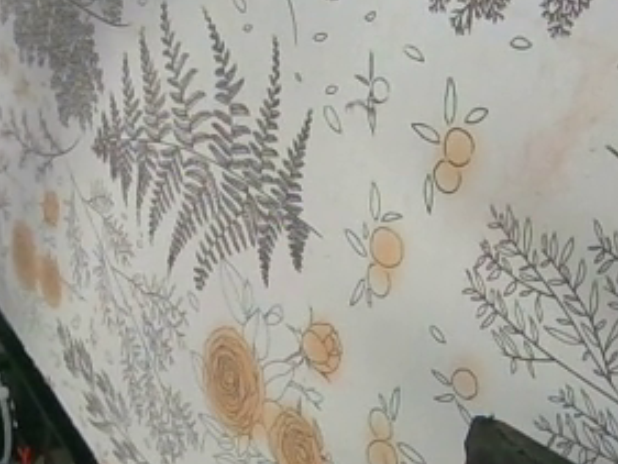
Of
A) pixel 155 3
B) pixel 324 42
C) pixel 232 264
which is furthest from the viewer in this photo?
pixel 155 3

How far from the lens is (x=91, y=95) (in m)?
0.382

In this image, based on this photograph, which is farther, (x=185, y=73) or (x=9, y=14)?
(x=9, y=14)

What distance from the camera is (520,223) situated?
0.666ft

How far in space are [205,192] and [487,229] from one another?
0.425 ft

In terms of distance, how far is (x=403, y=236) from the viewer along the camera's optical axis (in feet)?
0.765

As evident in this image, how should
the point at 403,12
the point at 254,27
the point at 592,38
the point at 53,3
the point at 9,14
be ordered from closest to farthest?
the point at 592,38 → the point at 403,12 → the point at 254,27 → the point at 53,3 → the point at 9,14

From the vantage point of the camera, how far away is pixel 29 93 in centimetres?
44.2

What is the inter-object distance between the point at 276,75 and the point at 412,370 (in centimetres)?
10.1

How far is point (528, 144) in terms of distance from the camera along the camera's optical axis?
0.200 m

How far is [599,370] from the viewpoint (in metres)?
0.188

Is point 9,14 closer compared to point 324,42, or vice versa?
point 324,42

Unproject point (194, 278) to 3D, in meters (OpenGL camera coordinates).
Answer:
(-0.043, -0.018, -0.324)

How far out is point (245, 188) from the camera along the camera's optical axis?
29.1 centimetres

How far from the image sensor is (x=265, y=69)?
276mm

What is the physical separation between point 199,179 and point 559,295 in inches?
6.13

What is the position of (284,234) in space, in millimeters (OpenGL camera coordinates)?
(-8, -1, -276)

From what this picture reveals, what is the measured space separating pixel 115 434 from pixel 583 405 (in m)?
0.261

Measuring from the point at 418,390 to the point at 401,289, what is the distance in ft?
0.091

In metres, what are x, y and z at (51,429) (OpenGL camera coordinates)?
(-0.141, -0.108, -0.455)

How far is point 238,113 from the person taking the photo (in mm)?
291

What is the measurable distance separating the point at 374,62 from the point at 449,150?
35 mm

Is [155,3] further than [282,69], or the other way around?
[155,3]
